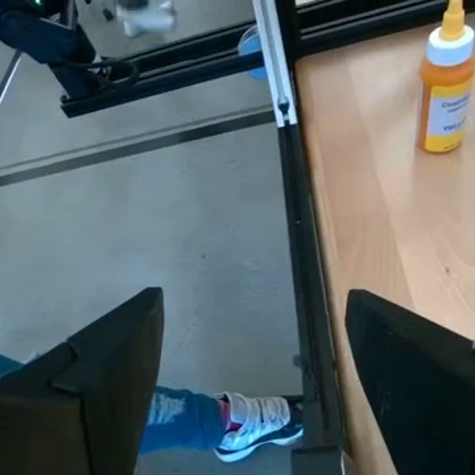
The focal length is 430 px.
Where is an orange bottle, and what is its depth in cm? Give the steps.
Location: (443, 86)
Edges: (421, 75), (472, 77)
Size in pixels = √((472 − 421)² + (77 − 75)²) = 51 px
True size ≈ 3.3 cm
Distance = focal length × true size ÷ size in pixels = 430 × 3.3 ÷ 51 = 27.8 cm
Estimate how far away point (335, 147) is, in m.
0.388
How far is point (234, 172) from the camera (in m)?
1.601
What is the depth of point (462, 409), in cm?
6.4
